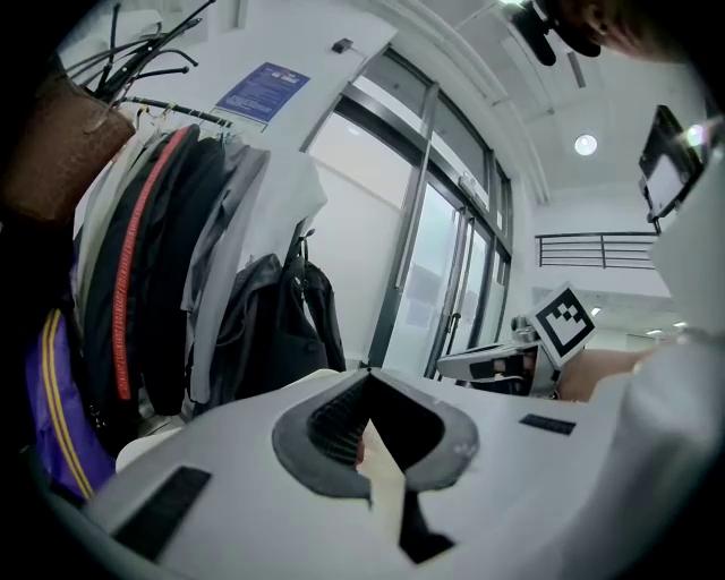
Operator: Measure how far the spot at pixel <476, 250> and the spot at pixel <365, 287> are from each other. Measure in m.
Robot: 1.67 m
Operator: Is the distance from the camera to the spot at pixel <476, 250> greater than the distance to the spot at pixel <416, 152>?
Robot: yes
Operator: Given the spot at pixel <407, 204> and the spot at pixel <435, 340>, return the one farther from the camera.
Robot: the spot at pixel <435, 340>
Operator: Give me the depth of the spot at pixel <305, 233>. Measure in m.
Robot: 0.57 m
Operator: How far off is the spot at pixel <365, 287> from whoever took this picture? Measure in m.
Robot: 1.19 m
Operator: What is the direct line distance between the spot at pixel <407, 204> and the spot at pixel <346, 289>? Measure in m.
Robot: 0.88 m
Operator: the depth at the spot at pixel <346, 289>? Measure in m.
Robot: 1.13 m
